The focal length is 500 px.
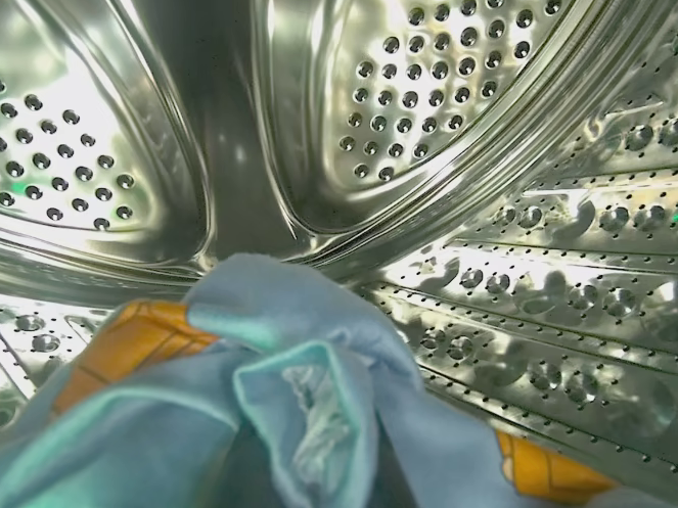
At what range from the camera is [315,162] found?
12.39 inches

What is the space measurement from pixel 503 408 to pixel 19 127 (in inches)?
11.74

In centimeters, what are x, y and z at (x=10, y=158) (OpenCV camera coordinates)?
(-18.9, -5.5, 28.4)

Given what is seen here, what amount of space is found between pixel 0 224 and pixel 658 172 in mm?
367

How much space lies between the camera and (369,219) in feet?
1.14

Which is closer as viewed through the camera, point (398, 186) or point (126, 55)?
point (126, 55)

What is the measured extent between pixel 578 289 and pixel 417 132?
0.14 metres

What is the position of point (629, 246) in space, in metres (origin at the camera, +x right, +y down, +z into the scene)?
(0.140, -0.003, 0.247)

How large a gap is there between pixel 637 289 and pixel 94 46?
291 millimetres

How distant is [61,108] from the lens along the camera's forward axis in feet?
0.90

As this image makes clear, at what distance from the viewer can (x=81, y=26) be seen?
248 millimetres

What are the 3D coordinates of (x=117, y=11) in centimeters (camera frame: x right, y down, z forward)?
(-10.8, -11.8, 24.3)

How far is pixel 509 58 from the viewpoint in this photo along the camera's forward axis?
0.30 metres

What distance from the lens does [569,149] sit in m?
0.30

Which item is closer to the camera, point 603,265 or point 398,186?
point 603,265

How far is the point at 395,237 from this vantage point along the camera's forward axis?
0.34m

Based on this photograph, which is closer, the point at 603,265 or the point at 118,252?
the point at 603,265

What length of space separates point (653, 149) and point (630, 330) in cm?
9.3

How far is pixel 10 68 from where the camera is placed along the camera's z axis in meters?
0.26

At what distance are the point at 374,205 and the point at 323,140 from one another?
0.06 m

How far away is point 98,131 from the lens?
0.28 m
